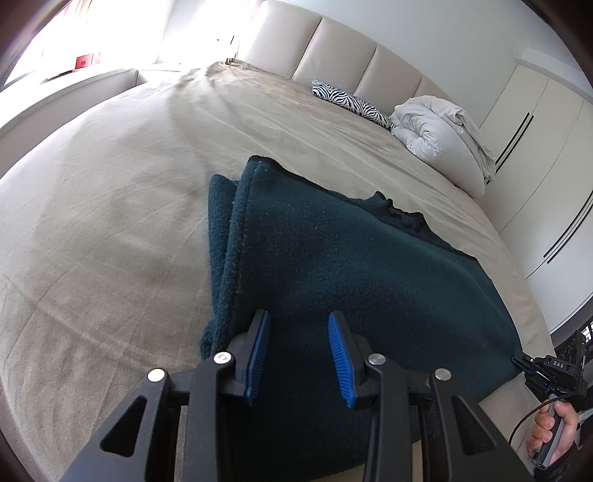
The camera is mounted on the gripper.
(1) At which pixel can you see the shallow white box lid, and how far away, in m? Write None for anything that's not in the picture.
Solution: None
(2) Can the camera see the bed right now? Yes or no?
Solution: yes
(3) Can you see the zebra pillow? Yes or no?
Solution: yes
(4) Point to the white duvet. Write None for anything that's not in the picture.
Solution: x=437, y=130
